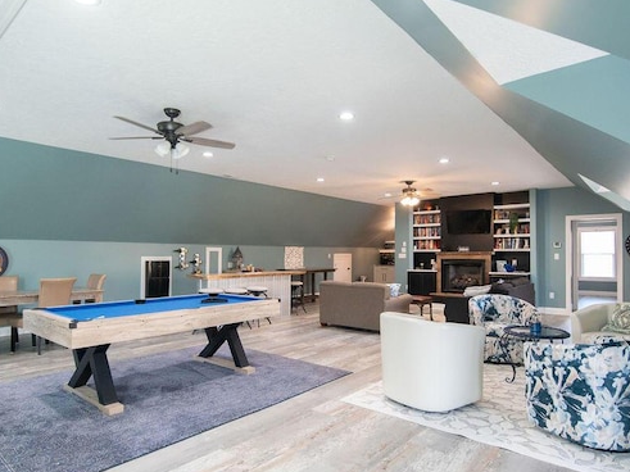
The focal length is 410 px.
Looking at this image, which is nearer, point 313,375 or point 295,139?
point 313,375

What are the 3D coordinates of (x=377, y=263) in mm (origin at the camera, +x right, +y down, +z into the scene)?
(2138, 944, 13905)

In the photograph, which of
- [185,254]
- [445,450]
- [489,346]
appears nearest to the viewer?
[445,450]

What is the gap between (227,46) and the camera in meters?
2.86

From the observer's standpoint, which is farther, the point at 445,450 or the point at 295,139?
the point at 295,139

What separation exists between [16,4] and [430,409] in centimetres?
380

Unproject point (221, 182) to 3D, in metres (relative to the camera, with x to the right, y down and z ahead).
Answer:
(-1.74, -0.99, 7.80)

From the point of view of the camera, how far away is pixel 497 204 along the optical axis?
9.39 m

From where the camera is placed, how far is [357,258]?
13024 millimetres

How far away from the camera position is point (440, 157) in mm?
5896

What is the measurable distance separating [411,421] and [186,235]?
255 inches

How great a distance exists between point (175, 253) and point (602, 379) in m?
7.56

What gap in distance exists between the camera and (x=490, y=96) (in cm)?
283

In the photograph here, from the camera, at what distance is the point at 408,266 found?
1051 centimetres

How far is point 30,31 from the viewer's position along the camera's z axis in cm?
270

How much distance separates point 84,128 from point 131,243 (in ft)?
11.1

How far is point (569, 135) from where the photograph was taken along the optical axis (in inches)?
105

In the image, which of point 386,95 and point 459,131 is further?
point 459,131

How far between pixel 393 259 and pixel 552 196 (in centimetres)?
581

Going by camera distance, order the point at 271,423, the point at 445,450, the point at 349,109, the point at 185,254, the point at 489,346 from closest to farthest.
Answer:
1. the point at 445,450
2. the point at 271,423
3. the point at 349,109
4. the point at 489,346
5. the point at 185,254

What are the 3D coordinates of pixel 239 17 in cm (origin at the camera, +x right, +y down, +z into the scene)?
(-44, -129, 250)

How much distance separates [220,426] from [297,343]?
2.82 m

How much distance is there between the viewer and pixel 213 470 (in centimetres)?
245
